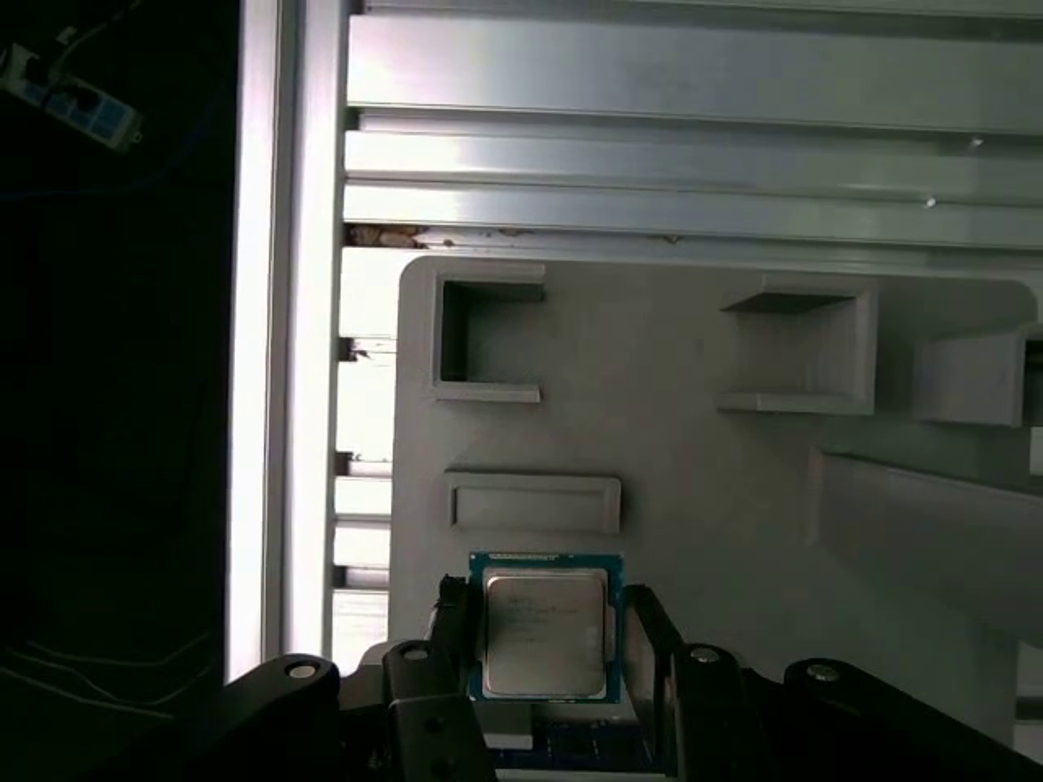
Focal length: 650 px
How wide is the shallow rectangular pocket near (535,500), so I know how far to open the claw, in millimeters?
19 mm
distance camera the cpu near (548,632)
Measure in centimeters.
15 cm
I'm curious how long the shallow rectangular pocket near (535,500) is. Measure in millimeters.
54 mm
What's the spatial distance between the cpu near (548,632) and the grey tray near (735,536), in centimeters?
9 cm
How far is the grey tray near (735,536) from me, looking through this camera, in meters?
0.22 m
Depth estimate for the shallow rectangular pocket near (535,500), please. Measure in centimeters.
21 cm
